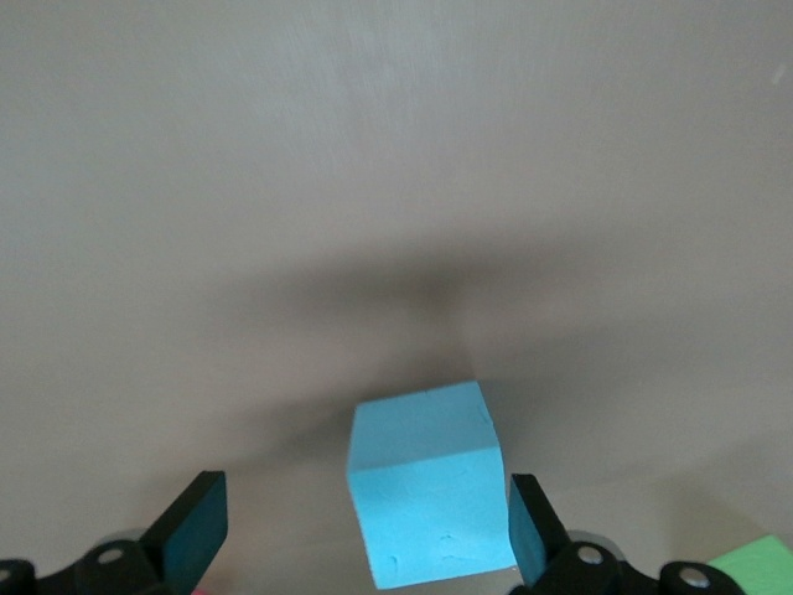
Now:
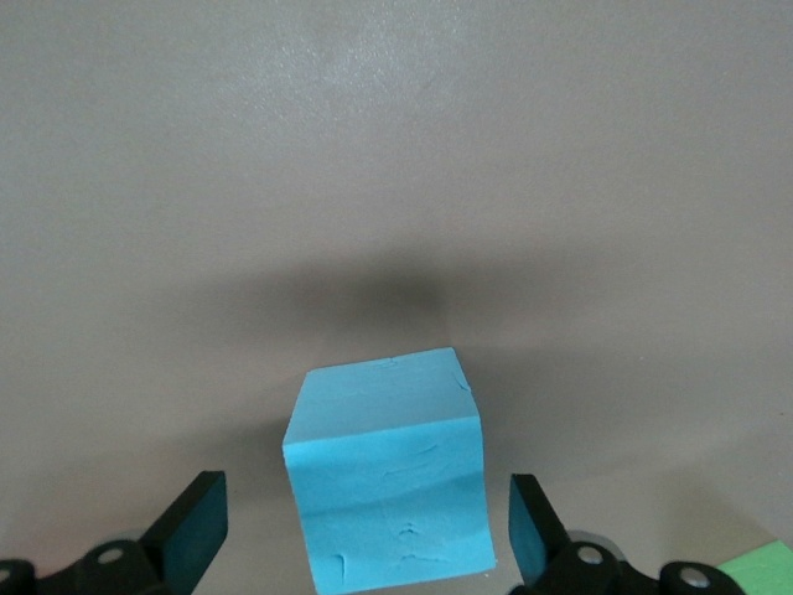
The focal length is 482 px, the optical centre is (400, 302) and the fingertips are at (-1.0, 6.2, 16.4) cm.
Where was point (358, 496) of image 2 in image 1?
[407, 511]
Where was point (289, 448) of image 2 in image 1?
[352, 475]
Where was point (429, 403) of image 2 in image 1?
[459, 435]
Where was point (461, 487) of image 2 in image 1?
[488, 503]
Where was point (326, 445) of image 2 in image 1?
[380, 473]
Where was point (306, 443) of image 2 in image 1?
[365, 471]
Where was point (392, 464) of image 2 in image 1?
[432, 485]
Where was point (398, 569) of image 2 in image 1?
[440, 567]
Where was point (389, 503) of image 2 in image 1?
[431, 516]
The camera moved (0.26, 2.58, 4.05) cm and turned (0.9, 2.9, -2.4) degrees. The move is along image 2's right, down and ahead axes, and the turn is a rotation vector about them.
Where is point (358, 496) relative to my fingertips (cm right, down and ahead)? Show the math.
Same point in image 1: (407, 511)
Lens distortion: small
Without the rotation = (407, 511) rotated by (-0.9, -2.9, 2.4) degrees = (374, 520)
Disparity in y = 520 - 496 = 24 px
Pixels from centre = 520 - 302 = 218 px
Depth = (focal length * move down - pixels from centre * move ahead) / disparity = (482 * 2.58 - 218 * 4.05) / 24 = (1243.56 - 882.9) / 24 = 360.66 / 24 = 15.0 cm
Right of the camera = (x - centre x) * depth / focal length = (358 - 400) * 15.0 / 482 = -1.3 cm
Down from the camera = (y - centre y) * depth / focal length = (496 - 302) * 15.0 / 482 = 6.0 cm
Offset = (right, down, depth) - fingertips = (-1.3, 6.0, 15.0) - (-1.0, 6.2, 16.4) = (-0.3, -0.2, -1.4) cm
Between the fingers? yes
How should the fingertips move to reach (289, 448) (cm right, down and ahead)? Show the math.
Same point in image 1: (352, 475)
Lens distortion: small
Without the rotation = (352, 475) rotated by (-0.9, -2.9, 2.4) degrees = (319, 482)
Disparity in y = 482 - 448 = 34 px
Pixels from centre = 482 - 302 = 180 px
Depth = (focal length * move down - pixels from centre * move ahead) / disparity = (482 * 2.58 - 180 * 4.05) / 34 = (1243.56 - 729) / 34 = 514.56 / 34 = 15.1 cm
Right of the camera = (x - centre x) * depth / focal length = (289 - 400) * 15.1 / 482 = -3.5 cm
Down from the camera = (y - centre y) * depth / focal length = (448 - 302) * 15.1 / 482 = 4.6 cm
Offset = (right, down, depth) - fingertips = (-3.5, 4.6, 15.1) - (-1.0, 6.2, 16.4) = (-2.5, -1.6, -1.3) cm
Between the fingers? no
